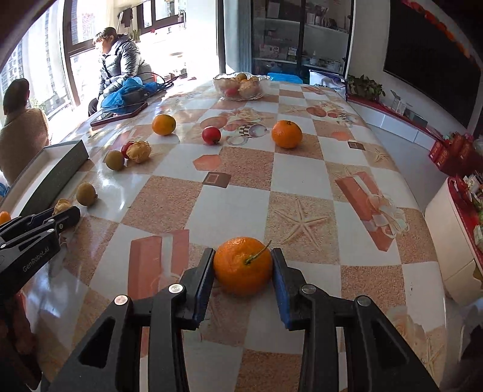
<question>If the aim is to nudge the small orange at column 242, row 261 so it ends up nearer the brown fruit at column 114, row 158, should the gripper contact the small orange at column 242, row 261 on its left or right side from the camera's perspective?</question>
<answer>Right</answer>
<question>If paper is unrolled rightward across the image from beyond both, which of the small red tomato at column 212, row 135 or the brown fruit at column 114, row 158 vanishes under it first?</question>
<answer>The brown fruit</answer>
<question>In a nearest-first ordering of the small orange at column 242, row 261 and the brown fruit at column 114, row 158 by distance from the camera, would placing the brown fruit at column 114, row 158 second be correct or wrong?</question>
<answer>Correct</answer>
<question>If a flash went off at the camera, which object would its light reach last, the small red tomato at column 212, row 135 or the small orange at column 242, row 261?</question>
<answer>The small red tomato</answer>
